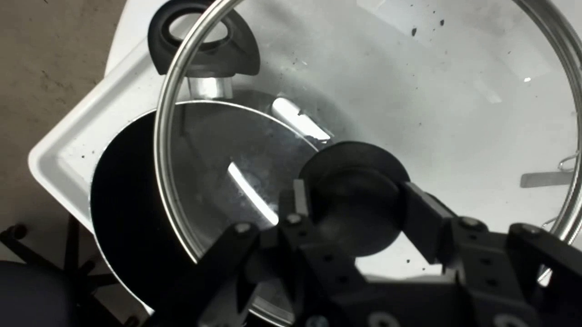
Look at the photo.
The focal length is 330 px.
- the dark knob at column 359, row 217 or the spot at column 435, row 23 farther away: the spot at column 435, row 23
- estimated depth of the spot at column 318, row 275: 9.0 cm
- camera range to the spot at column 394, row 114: 34.4 cm
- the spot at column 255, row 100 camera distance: 35.8 cm
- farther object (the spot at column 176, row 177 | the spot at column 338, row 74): the spot at column 338, row 74
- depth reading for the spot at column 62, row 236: 142.8 cm
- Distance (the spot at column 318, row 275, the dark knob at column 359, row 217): 6.9 cm
